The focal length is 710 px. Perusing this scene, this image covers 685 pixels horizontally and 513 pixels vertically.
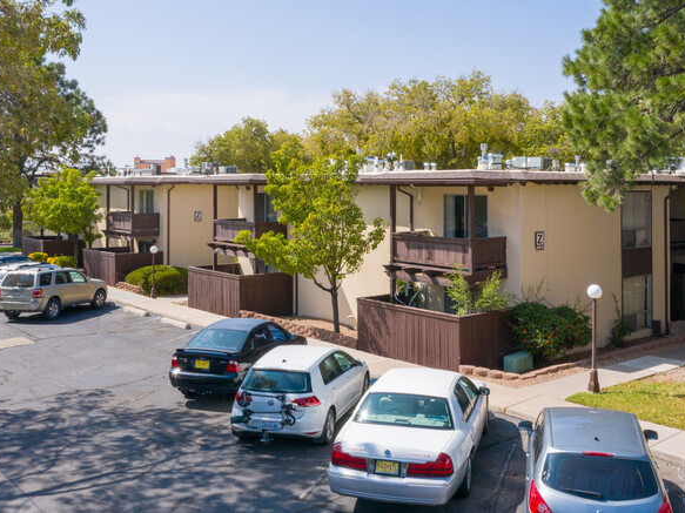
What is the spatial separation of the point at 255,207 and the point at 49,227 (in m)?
14.1

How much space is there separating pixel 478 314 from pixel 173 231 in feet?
67.7

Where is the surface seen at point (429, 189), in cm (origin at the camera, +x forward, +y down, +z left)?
(2188, -208, -269)

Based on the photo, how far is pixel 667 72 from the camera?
666 inches

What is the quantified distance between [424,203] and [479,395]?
10981 mm

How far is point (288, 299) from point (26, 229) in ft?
127

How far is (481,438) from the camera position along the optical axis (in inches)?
467

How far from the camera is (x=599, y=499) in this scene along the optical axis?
7.60 m

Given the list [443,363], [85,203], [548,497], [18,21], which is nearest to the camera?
[548,497]

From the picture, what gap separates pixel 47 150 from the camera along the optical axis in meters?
16.9

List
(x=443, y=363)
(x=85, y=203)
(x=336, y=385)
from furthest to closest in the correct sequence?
1. (x=85, y=203)
2. (x=443, y=363)
3. (x=336, y=385)

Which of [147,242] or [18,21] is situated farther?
[147,242]

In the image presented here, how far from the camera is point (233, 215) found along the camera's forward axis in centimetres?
3546

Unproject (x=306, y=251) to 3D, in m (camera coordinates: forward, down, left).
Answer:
(20.86, -0.14, 1.07)

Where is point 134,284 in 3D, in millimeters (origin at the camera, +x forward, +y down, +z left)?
(31148, 1241, 9154)

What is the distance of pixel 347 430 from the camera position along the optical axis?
383 inches

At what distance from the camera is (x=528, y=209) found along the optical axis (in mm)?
19572

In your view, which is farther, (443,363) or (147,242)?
(147,242)

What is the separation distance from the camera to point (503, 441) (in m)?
12.4

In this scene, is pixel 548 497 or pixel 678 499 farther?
pixel 678 499

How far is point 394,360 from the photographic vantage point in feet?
62.5

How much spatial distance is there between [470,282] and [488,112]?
3070cm

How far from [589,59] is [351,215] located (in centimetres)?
776
